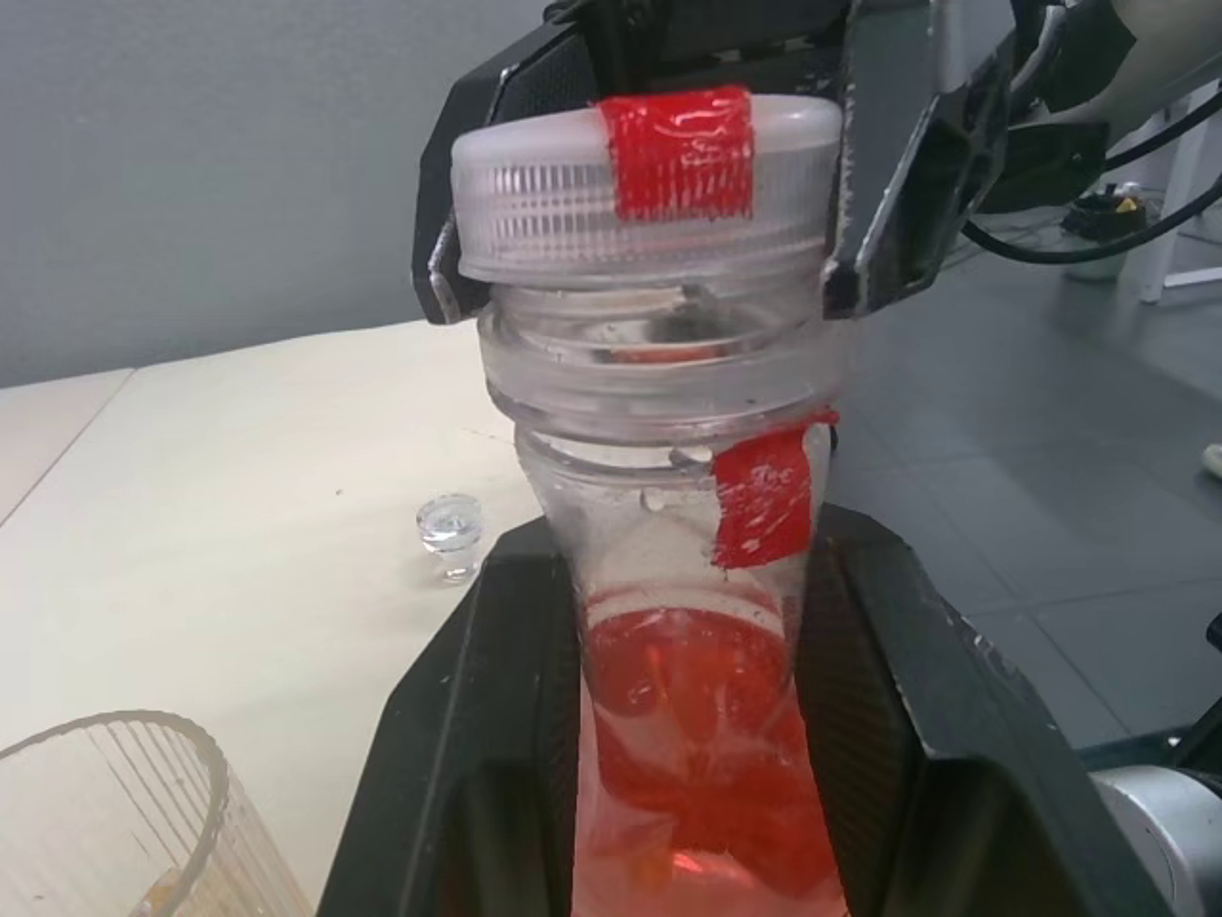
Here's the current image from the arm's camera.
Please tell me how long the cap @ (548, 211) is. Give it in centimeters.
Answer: 3 cm
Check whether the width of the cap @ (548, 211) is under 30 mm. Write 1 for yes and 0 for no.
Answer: 1
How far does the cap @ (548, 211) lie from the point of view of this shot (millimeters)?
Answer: 61 mm
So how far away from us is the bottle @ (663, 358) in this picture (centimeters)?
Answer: 6 cm
